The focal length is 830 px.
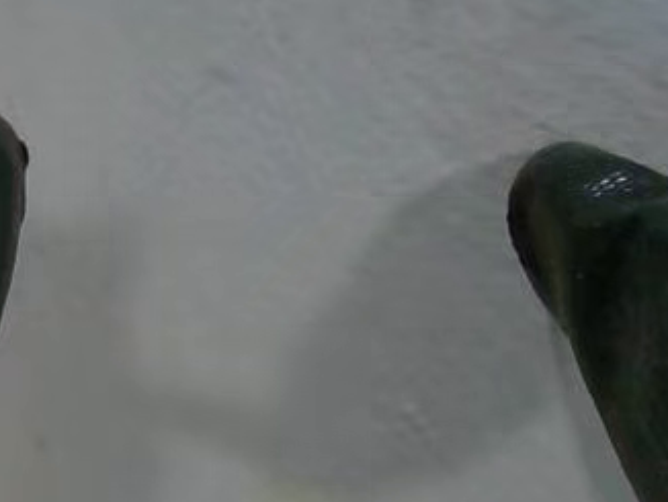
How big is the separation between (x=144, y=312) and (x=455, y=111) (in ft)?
0.471

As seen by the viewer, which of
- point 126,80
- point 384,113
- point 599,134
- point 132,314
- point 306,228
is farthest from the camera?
point 132,314

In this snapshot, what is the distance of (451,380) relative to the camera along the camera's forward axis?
0.136 meters

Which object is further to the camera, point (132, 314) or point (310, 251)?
point (132, 314)

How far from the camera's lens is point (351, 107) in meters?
0.132

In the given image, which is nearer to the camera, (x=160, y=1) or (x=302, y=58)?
(x=302, y=58)

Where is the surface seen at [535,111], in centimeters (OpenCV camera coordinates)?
(2.3, -1.6, 9.8)

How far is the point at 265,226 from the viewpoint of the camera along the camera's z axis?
0.167 metres

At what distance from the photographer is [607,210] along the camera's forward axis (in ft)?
0.293

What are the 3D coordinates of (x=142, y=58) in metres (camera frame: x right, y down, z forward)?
(-0.043, -0.043, 0.182)

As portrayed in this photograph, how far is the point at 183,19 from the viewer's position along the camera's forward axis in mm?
163

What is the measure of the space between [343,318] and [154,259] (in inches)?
3.04

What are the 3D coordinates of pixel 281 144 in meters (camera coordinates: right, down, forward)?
(-0.010, -0.019, 0.152)

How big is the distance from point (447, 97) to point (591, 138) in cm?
2.5

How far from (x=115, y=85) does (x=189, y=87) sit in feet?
0.120

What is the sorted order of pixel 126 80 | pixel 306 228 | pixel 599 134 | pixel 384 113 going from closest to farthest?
pixel 599 134
pixel 384 113
pixel 306 228
pixel 126 80

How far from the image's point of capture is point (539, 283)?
0.324ft

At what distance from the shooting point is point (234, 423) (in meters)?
0.212

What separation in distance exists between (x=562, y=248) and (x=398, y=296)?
4.7 centimetres

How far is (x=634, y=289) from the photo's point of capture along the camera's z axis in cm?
8.7

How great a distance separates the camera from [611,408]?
0.095 meters

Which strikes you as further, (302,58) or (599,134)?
(302,58)

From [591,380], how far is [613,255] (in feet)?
0.053
